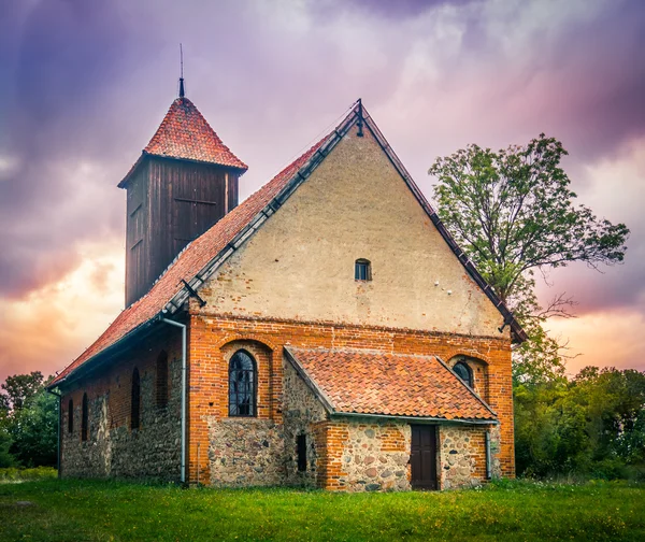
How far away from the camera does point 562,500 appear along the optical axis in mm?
18203

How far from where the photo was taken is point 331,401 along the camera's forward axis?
19.8m

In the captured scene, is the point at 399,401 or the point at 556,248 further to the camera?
the point at 556,248

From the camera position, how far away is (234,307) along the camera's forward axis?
2172cm

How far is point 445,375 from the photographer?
23.2 meters

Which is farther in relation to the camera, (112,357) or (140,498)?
(112,357)

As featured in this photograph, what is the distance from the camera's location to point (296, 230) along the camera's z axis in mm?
22906

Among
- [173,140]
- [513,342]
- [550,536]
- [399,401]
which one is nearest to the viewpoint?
[550,536]

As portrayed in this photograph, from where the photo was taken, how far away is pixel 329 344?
22766 mm

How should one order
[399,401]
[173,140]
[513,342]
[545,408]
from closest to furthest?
[399,401] < [513,342] < [173,140] < [545,408]

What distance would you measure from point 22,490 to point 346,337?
904 centimetres

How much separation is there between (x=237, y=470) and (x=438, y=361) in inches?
255

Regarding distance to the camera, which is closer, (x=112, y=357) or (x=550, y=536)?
(x=550, y=536)

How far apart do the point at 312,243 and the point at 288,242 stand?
698mm

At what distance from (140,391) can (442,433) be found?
355 inches

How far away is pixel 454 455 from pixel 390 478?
2.09m

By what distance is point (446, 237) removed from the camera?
2503 cm

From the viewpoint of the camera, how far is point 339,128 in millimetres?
24031

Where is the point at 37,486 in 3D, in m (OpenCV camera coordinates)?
(-7.56, 5.71, 22.98)

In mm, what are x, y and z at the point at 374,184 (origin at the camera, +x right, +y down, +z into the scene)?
(1464, -2430, 24359)

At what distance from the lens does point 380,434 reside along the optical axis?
20219 millimetres

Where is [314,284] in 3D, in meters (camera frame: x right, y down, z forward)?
(-0.21, 0.35, 22.91)

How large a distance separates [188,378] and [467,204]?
17197 mm
